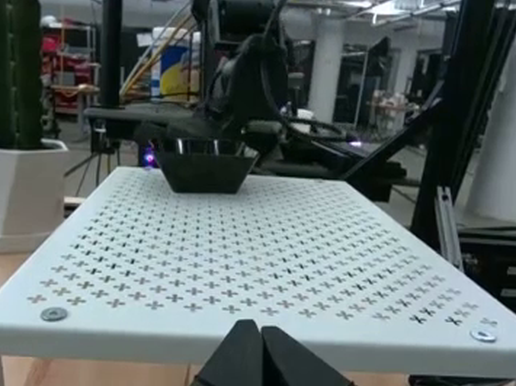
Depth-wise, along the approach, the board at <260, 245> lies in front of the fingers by 17 centimeters.
